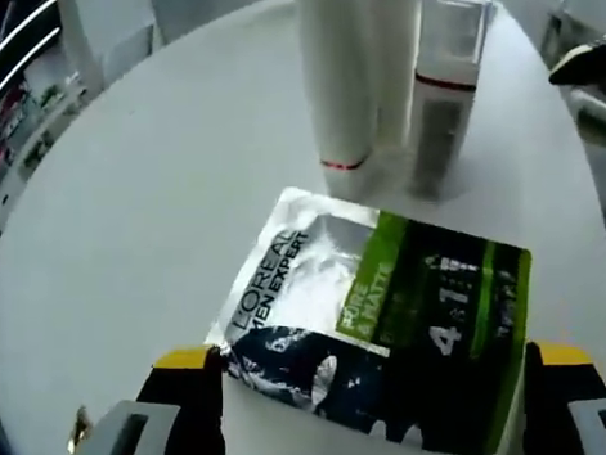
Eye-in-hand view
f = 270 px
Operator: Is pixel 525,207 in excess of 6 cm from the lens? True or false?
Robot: true
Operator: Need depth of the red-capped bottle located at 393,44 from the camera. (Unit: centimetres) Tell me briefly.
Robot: 10.1 cm, roughly.
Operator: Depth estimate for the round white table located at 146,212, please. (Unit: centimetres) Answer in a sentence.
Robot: That's 21.1 cm.
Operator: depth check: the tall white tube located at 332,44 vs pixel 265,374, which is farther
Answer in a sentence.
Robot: That would be pixel 265,374.
